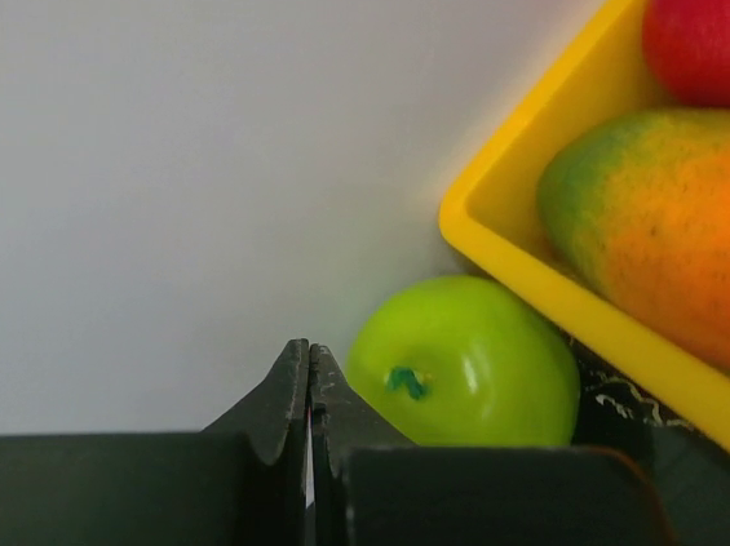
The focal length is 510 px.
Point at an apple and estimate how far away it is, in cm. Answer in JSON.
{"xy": [461, 367], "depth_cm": 14.6}
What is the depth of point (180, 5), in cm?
13.5
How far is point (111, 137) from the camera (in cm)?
14.5
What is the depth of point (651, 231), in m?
0.11
